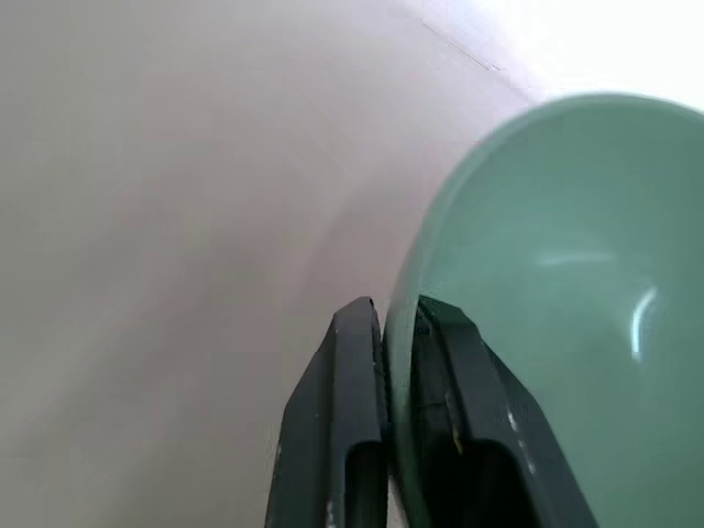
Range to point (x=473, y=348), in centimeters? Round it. Depth: 7 centimeters.
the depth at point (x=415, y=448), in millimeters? About 64 millimeters.
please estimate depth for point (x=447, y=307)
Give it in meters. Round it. Maybe 0.08 meters.
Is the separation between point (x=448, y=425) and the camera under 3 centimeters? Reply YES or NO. NO.
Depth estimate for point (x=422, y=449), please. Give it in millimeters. I'd say 63 millimeters.
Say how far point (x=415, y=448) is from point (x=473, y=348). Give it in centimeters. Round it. It's about 2 centimeters.
